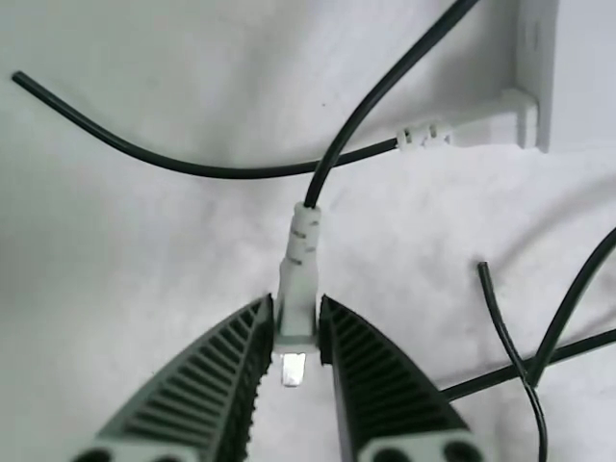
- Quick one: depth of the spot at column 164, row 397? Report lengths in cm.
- 8.4 centimetres or so.
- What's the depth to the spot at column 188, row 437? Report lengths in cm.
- The depth is 7.5 centimetres.
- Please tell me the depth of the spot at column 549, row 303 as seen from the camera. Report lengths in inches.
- Around 6.2 inches.
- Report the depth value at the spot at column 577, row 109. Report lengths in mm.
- Looks like 103 millimetres.
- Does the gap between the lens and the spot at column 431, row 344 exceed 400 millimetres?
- Nope.
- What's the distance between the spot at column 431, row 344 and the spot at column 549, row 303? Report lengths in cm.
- Approximately 4.4 centimetres.
